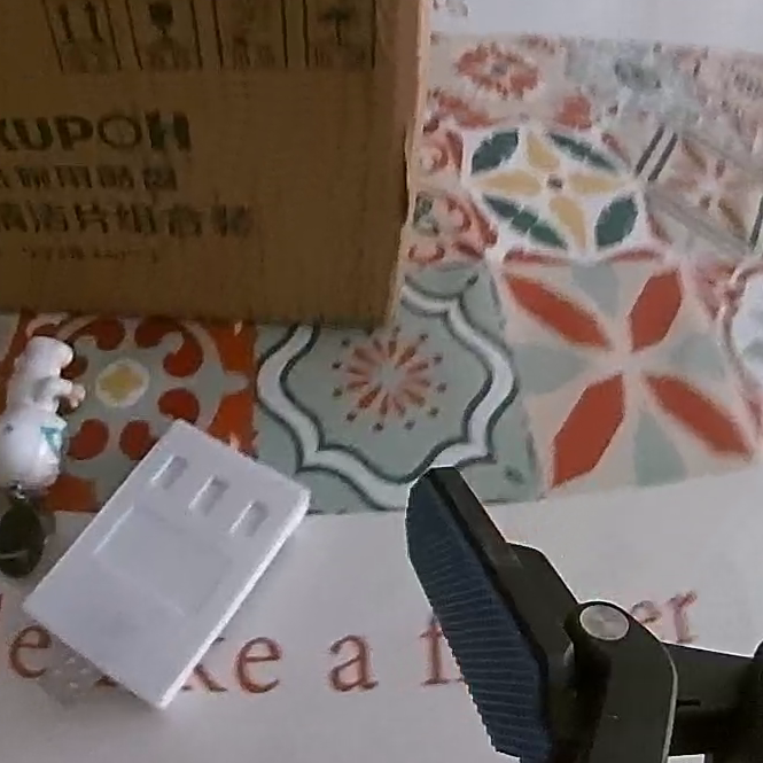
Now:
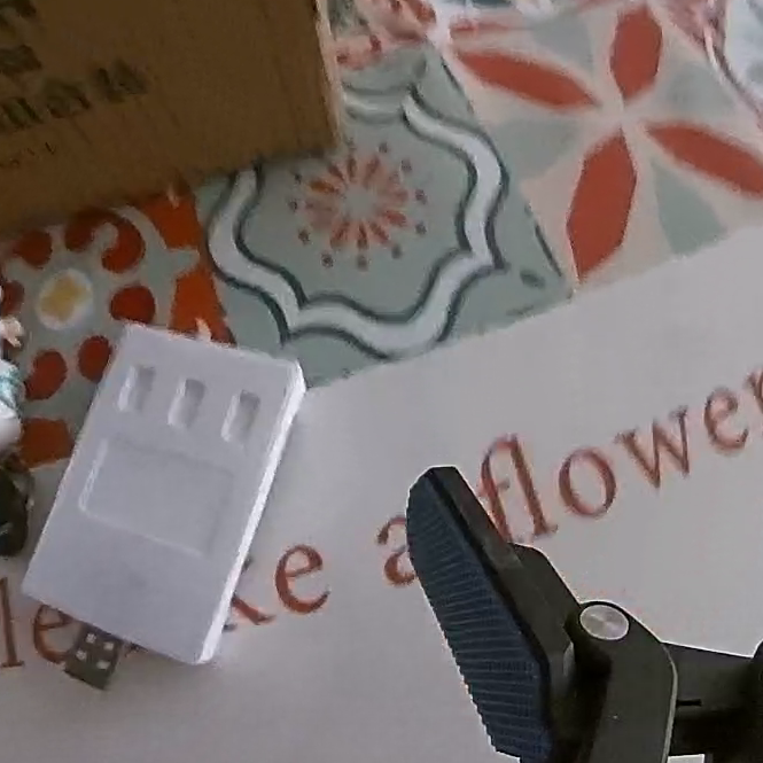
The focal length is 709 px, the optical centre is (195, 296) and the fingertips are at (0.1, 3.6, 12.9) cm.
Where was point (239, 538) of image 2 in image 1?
[219, 616]
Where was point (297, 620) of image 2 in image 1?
[247, 697]
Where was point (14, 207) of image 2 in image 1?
[101, 293]
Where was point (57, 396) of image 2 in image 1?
[95, 460]
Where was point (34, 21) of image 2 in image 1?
[186, 153]
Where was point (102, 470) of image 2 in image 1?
[121, 529]
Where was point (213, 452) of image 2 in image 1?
[219, 540]
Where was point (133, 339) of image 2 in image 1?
[177, 431]
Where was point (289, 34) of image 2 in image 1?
[378, 229]
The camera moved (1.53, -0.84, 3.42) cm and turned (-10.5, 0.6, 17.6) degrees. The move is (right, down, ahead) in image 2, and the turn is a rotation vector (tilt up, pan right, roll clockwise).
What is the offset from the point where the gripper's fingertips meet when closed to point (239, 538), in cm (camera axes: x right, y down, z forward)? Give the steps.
Match in image 1: (219, 616)
Lens distortion: too large to triangulate
Estimated depth: about 15.0 cm
Right of the camera: about 1.0 cm
Down from the camera: about 5.4 cm
Offset = (right, down, depth) - fingertips = (1.0, 5.4, 15.0) - (0.1, 3.6, 12.9) = (0.9, 1.8, 2.1) cm
Would the fingertips close on that exact spot? no
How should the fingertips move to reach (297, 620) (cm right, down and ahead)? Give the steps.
Match in image 1: (247, 697)
Lens distortion: too large to triangulate
Estimated depth: about 15.2 cm
Right of the camera: about 2.4 cm
Down from the camera: about 7.6 cm
Offset = (right, down, depth) - fingertips = (2.4, 7.6, 15.2) - (0.1, 3.6, 12.9) = (2.3, 4.0, 2.3) cm
Would the fingertips close on that exact spot? no
